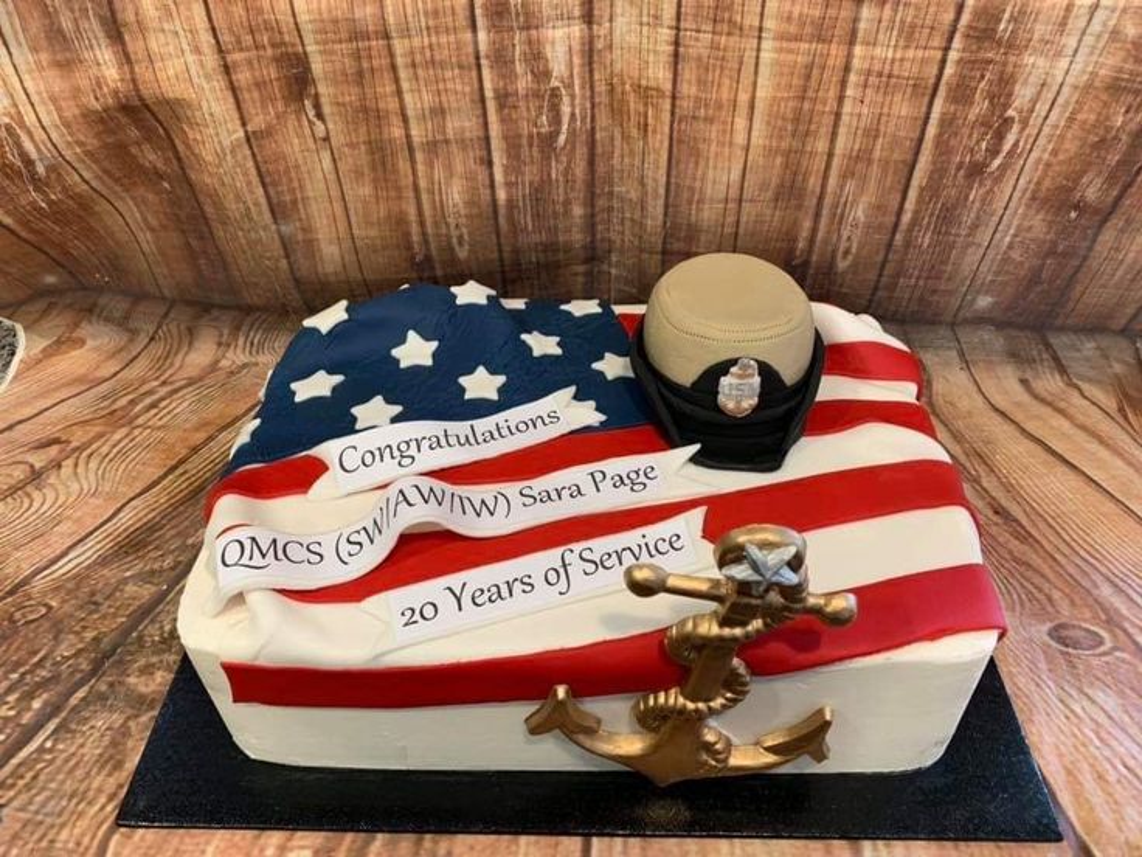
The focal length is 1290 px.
Looking at the spot at 214,157 and the spot at 456,700, the camera sits closer to the spot at 456,700.
Looking at the spot at 38,485 and the white fondant banner at 433,506, the camera sits closer to the white fondant banner at 433,506.
Looking at the black cake board and the spot at 731,171, the camera sits closer to the black cake board.
